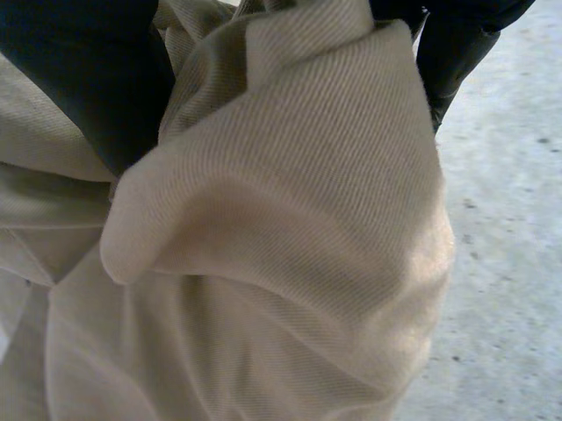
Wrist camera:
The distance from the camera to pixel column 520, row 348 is 424 mm.
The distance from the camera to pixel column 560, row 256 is 472 mm.
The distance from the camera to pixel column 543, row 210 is 503 mm.
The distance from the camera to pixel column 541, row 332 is 431 mm.
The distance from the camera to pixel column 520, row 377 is 410 mm.
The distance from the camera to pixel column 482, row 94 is 602 mm.
